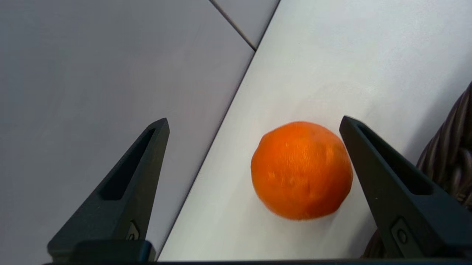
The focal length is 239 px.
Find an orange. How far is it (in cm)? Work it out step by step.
Location: (301, 170)
Endpoints: (290, 122), (311, 218)
Size in the image = sqrt((311 - 290)**2 + (218 - 122)**2) = 98 px
True size ~ 6.6 cm
Depth = focal length * true size / size in the image = 239 * 6.6 / 98 = 16.1 cm
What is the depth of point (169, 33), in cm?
16.3
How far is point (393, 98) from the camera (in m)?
0.194
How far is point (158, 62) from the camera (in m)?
0.165
